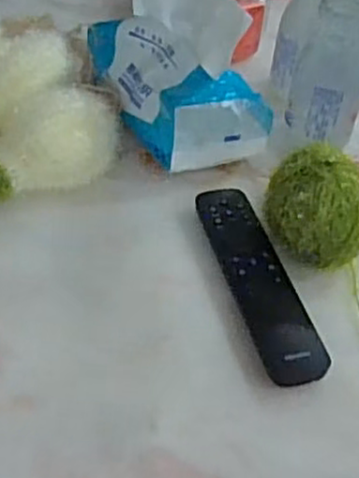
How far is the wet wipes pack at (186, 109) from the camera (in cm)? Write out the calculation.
Edges: (86, 42), (267, 142)
Actual size across the view ≈ 17.2 cm
Apparent size = √((267 - 86)² + (142 - 42)²) = 207 px
Focal length ≈ 700 px
Depth = focal length × actual size / apparent size = 700 × 17.2 / 207 = 58.2 cm
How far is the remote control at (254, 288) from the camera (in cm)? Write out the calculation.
Edges: (218, 189), (307, 384)
Actual size across the view ≈ 14.7 cm
Apparent size = √((307 - 218)² + (384 - 189)²) = 214 px
Depth = focal length × actual size / apparent size = 700 × 14.7 / 214 = 48.1 cm
